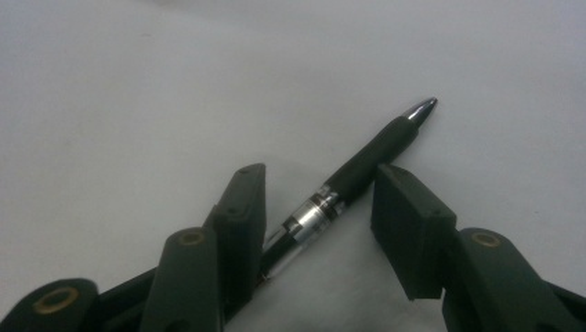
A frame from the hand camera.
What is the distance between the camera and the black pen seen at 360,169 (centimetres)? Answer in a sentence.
The depth of the black pen seen at 360,169 is 9.4 centimetres.

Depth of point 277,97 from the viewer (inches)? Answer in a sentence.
From the lens, point 277,97 is about 5.1 inches away.

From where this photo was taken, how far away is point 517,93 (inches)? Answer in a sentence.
Measured from the camera, point 517,93 is 4.9 inches away.

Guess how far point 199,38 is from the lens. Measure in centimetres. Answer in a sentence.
The z-distance from the camera to point 199,38 is 14.1 centimetres.

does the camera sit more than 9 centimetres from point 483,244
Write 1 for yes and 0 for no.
0

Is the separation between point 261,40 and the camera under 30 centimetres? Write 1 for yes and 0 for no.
1

